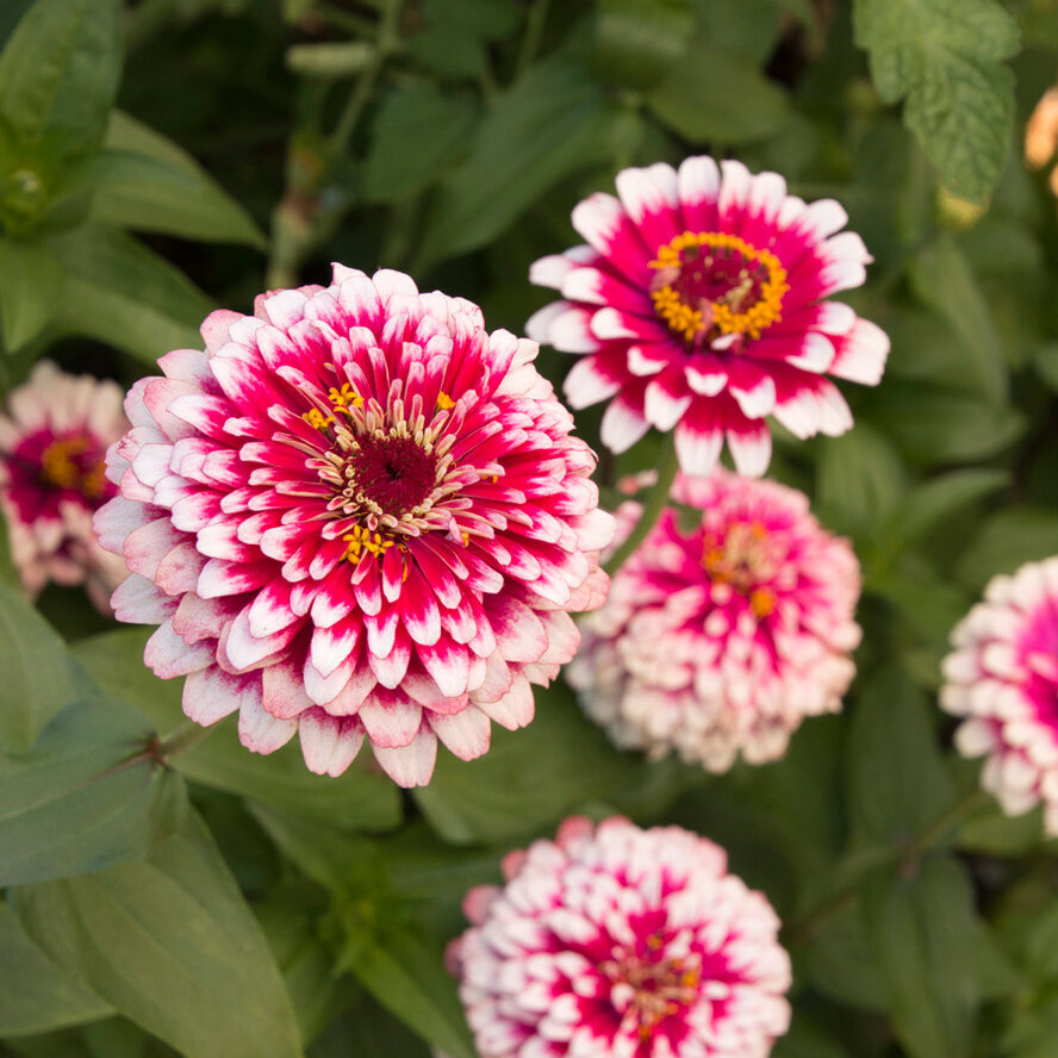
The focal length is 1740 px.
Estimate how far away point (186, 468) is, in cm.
21.1
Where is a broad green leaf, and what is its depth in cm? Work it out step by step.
Pixel: (231, 755)
Opposite edges: (74, 651), (384, 829)
Size in pixels = sqrt((384 - 74)^2 + (829 - 651)^2) = 357 px
True size: about 5.9 cm
Distance = focal length * true size / size in pixels = 1740 * 5.9 / 357 = 28.8 cm
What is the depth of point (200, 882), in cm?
25.6
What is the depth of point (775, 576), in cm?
31.5
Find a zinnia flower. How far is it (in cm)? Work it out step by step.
Pixel: (356, 523)
Opposite edges: (178, 352), (531, 698)
Size in pixels = sqrt((531 - 178)^2 + (698 - 352)^2) = 494 px
True size: about 6.2 cm
Distance = focal length * true size / size in pixels = 1740 * 6.2 / 494 = 21.8 cm
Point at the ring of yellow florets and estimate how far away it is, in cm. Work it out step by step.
Pixel: (717, 285)
Opposite edges: (655, 278), (784, 293)
Size in pixels = sqrt((784 - 655)^2 + (293 - 278)^2) = 130 px
True size: about 2.0 cm
Distance = focal length * true size / size in pixels = 1740 * 2.0 / 130 = 26.8 cm
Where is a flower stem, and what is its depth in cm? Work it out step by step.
Pixel: (649, 505)
Opposite edges: (611, 576), (674, 441)
Size in pixels = sqrt((674 - 611)^2 + (576 - 441)^2) = 149 px
True size: about 2.4 cm
Distance = focal length * true size / size in pixels = 1740 * 2.4 / 149 = 28.0 cm
